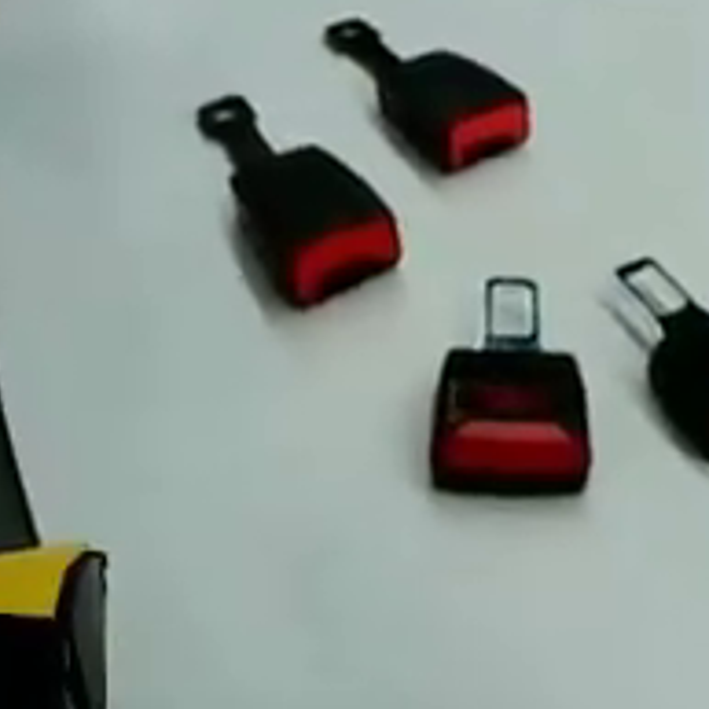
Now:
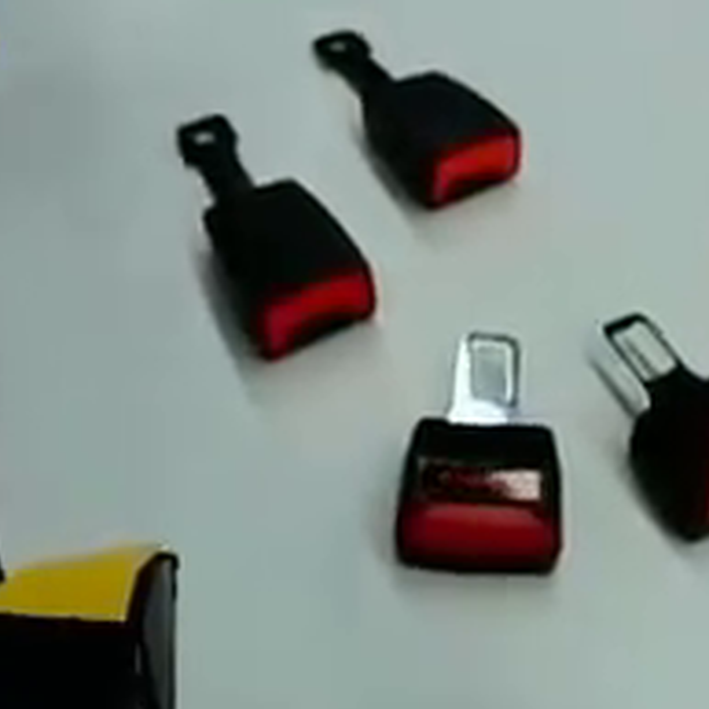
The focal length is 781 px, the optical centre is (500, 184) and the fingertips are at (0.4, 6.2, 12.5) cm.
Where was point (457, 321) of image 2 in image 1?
[477, 268]
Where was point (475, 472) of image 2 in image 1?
[506, 395]
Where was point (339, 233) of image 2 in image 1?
[363, 188]
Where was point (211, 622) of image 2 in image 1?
[248, 549]
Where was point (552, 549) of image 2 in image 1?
[583, 467]
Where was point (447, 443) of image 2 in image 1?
[478, 369]
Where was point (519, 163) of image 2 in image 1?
[529, 129]
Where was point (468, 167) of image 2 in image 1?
[481, 132]
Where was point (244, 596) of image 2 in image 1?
[281, 519]
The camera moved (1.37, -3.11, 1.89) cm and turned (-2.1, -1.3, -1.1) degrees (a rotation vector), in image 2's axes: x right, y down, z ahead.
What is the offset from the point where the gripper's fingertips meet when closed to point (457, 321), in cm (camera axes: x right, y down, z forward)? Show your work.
Match in image 1: (477, 268)
Lens distortion: small
With the camera's turn undone = (477, 268) rotated by (2.1, 1.3, 1.1) degrees = (493, 239)
Disparity in y = 239 - 321 = -82 px
Pixels from centre = 239 - 184 = 55 px
Depth = (focal length * move down - pixels from centre * move ahead) / disparity = (781 * (-3.11) - 55 * 1.89) / (-82) = (-2428.91 - 103.95) / (-82) = -2532.86 / (-82) = 30.9 cm
Right of the camera = (x - centre x) * depth / focal length = (457 - 500) * 30.9 / 781 = -1.7 cm
Down from the camera = (y - centre y) * depth / focal length = (321 - 184) * 30.9 / 781 = 5.4 cm
From the fingertips = (right, down, depth) - fingertips = (-1.7, 5.4, 30.9) - (0.4, 6.2, 12.5) = (-2.1, -0.8, 18.4) cm
Between the fingers? no
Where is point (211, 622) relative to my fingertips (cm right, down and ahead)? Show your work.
Match in image 1: (248, 549)
Lens distortion: too large to triangulate
Depth by eye ≈ 20.6 cm
Right of the camera ≈ -9.1 cm
Down from the camera ≈ 13.8 cm
From the fingertips = (right, down, depth) - fingertips = (-9.1, 13.8, 20.6) - (0.4, 6.2, 12.5) = (-9.5, 7.6, 8.1) cm
Between the fingers? no
